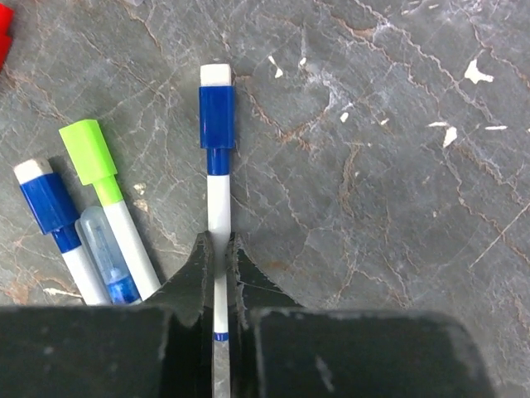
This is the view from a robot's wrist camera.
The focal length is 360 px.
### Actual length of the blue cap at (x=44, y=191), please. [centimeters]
It's about 4.0 cm long.

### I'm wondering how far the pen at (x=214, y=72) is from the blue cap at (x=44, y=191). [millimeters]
About 83 mm apart.

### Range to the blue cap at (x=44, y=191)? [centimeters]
14.5 cm, roughly.

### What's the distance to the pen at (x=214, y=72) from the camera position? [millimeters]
131 mm, roughly.

